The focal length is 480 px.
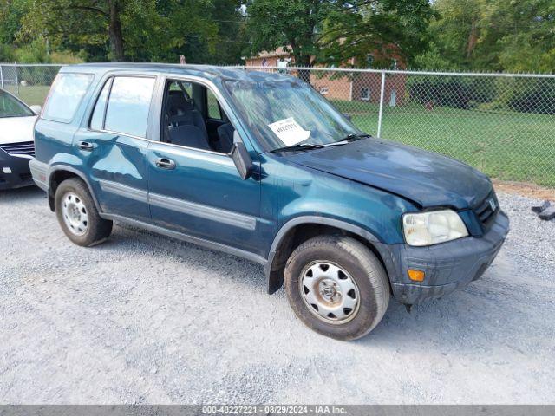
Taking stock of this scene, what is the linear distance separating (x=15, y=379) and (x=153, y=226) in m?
1.74

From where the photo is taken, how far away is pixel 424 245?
9.92 ft

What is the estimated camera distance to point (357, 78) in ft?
81.0

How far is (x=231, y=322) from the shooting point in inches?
142

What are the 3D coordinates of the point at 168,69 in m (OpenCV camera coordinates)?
(-0.96, -1.22, 4.18)

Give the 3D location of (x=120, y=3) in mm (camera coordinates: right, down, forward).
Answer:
(-6129, -7996, 18609)

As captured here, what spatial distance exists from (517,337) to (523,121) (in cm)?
1945

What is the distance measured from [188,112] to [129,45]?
19.6 meters

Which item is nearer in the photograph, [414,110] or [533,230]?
[533,230]

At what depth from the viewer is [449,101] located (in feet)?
76.0

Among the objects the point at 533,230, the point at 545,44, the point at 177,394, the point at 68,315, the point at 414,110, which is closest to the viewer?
the point at 177,394

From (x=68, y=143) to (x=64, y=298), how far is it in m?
1.64

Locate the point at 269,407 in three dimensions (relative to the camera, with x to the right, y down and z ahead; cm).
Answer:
(-5, 115, 272)

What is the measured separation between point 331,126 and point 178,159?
54.8 inches

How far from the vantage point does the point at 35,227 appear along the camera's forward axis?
18.7ft

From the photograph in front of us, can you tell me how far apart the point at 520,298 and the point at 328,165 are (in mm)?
2126

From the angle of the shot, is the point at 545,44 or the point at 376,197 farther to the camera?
the point at 545,44

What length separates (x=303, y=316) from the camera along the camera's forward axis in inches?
138

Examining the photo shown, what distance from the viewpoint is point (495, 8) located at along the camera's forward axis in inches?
1423

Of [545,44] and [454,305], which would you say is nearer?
[454,305]

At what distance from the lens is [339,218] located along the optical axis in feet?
10.4

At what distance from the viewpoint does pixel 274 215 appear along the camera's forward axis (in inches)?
137

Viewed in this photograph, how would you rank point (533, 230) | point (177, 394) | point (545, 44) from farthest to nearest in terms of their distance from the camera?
point (545, 44)
point (533, 230)
point (177, 394)
